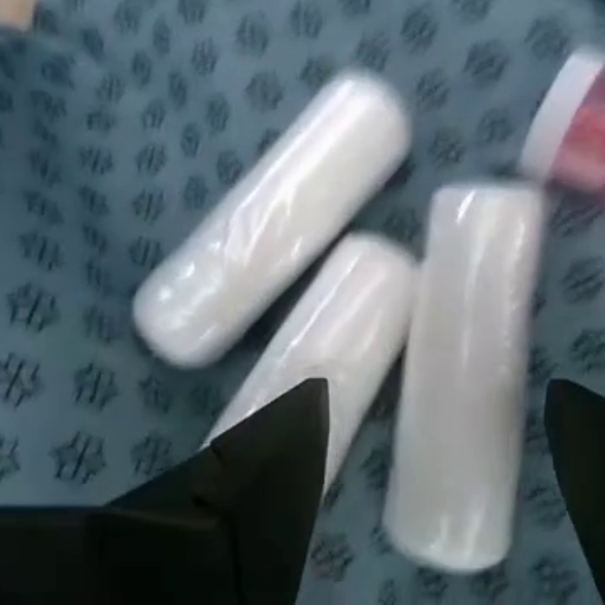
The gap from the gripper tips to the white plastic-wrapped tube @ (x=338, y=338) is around 3 centimeters.
